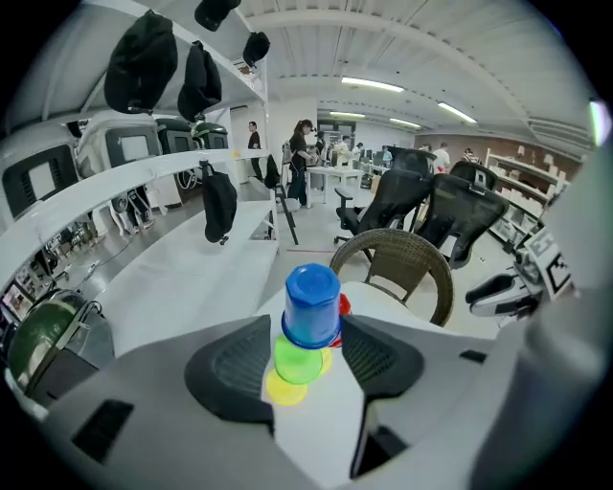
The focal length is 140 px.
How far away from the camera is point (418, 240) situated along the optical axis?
575mm

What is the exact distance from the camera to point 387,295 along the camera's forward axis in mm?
670

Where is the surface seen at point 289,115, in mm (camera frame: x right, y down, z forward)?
(-457, -3825, 3404)

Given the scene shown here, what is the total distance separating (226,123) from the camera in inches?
39.62

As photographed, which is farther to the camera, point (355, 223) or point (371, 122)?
point (371, 122)

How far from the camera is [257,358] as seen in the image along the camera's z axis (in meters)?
0.074

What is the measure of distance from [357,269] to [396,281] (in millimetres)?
736

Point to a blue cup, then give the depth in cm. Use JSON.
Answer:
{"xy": [311, 304], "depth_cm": 7.9}

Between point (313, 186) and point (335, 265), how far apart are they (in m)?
3.329

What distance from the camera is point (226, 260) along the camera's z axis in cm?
55.6

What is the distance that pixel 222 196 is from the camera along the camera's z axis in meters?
0.400

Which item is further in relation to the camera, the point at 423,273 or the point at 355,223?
the point at 355,223

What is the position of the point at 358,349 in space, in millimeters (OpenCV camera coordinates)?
(30, 59, 67)

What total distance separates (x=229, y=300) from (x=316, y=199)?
2.922 meters

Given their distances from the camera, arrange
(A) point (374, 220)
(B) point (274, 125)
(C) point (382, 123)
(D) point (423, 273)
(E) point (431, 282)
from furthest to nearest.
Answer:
(C) point (382, 123), (B) point (274, 125), (E) point (431, 282), (A) point (374, 220), (D) point (423, 273)

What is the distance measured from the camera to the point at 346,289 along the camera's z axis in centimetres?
71.1

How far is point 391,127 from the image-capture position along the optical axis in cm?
405.2

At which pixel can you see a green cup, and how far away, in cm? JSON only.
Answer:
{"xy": [299, 360], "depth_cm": 13.8}

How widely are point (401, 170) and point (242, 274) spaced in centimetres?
126.6
